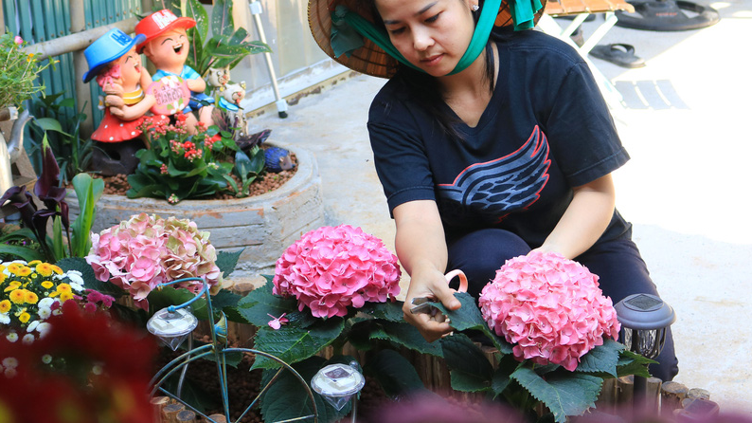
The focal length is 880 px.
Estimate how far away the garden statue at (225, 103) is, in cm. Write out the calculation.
Edges: (224, 67), (236, 138)
Physical span ≈ 32.0 cm
Apparent span = √((236 - 224)² + (138 - 67)²) = 72 px
Distance from the camera = focal length × physical span / apparent span = 880 × 32.0 / 72 = 391.1 cm
